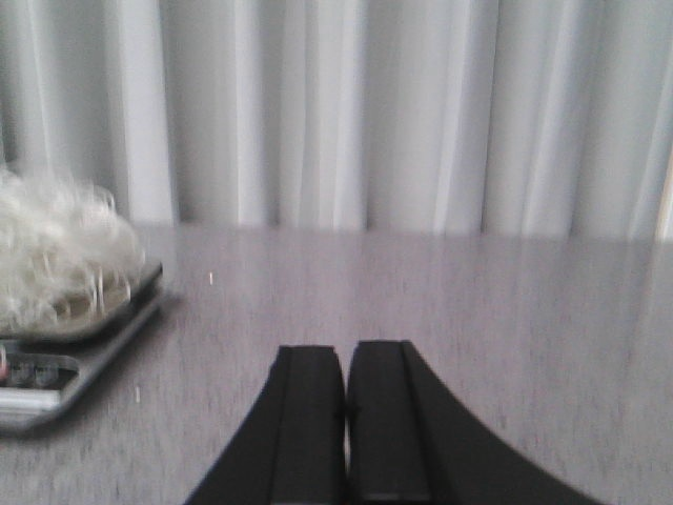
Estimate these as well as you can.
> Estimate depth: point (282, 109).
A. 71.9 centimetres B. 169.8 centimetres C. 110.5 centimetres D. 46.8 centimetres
A. 71.9 centimetres
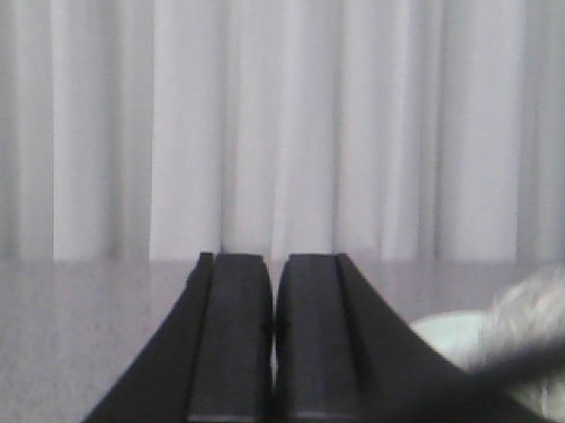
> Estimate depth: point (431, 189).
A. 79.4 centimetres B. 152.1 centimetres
A. 79.4 centimetres
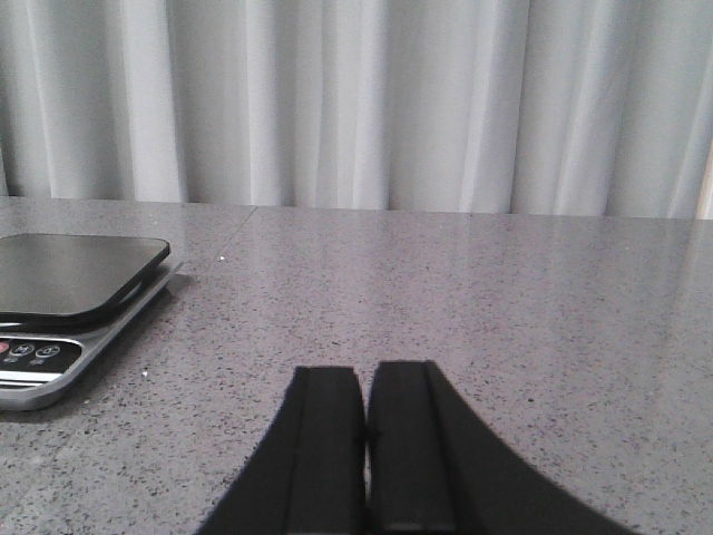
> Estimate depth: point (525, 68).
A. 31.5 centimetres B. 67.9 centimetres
B. 67.9 centimetres
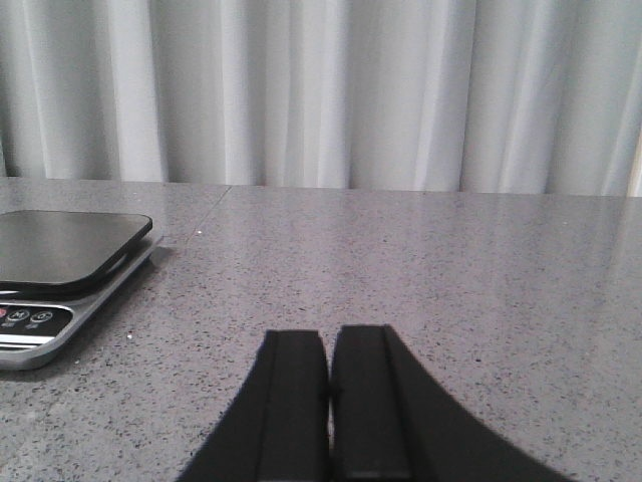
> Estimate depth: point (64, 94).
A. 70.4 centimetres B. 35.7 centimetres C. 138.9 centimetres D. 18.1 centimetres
A. 70.4 centimetres
